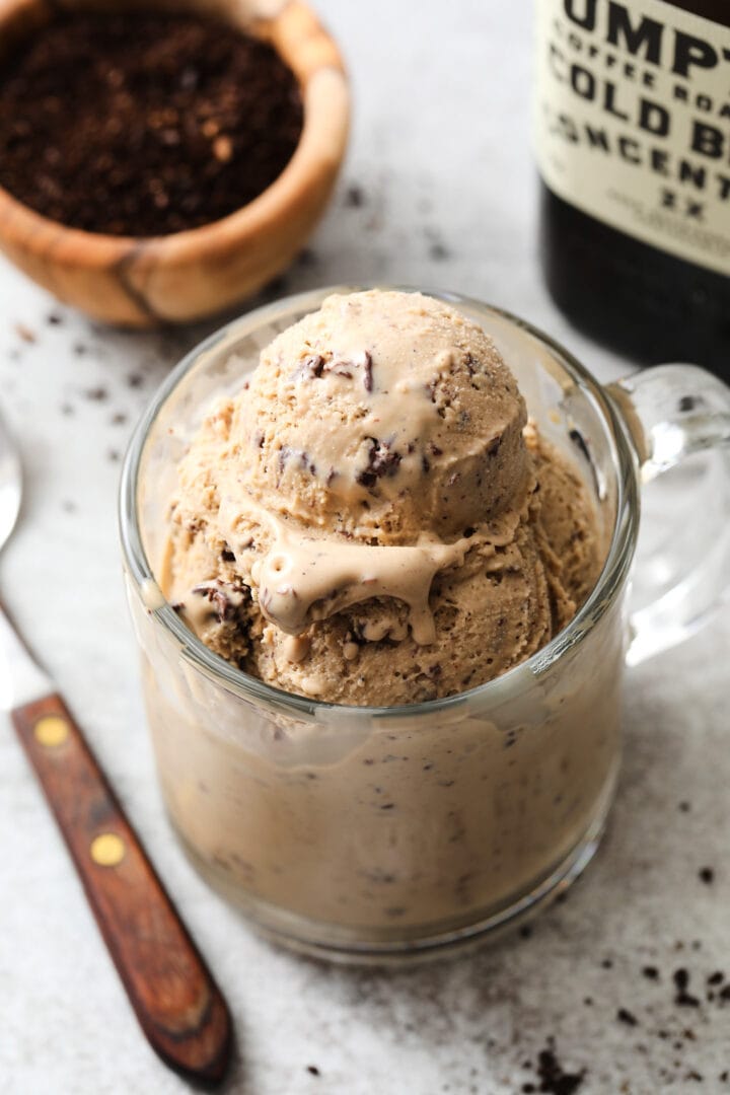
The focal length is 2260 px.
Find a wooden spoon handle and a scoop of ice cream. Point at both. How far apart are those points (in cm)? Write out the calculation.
Wooden spoon handle: pixel (127, 899), depth ~ 43.0 cm
Scoop of ice cream: pixel (376, 511), depth ~ 36.9 cm
Gap across the image ~ 8.7 cm
Depth gap = 43.0 - 36.9 = 6.1 cm
Straight-line distance = sqrt(gap across the image**2 + depth gap**2) = sqrt(8.7**2 + 6.1**2) = 10.6 cm
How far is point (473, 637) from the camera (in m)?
0.374
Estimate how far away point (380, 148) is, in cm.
56.1
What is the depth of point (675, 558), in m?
0.464
